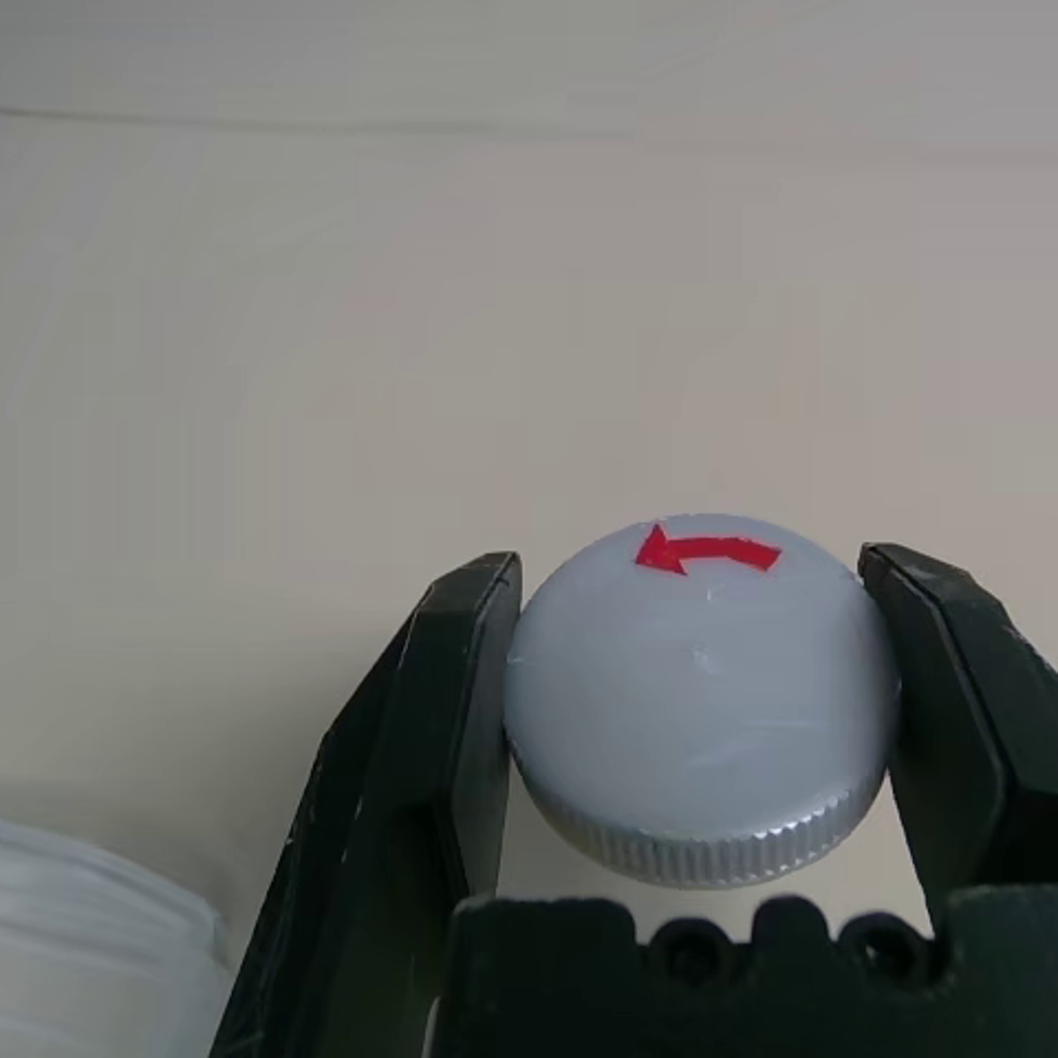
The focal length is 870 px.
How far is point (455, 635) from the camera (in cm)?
9.8
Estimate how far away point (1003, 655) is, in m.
0.093
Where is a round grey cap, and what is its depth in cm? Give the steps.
Pixel: (704, 706)
Edges: (505, 700), (898, 700)
Apparent size = 898 - 505 = 393 px
Physical size ≈ 4.8 cm
Depth = focal length × physical size / apparent size = 870 × 4.8 / 393 = 10.6 cm
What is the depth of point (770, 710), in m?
0.101
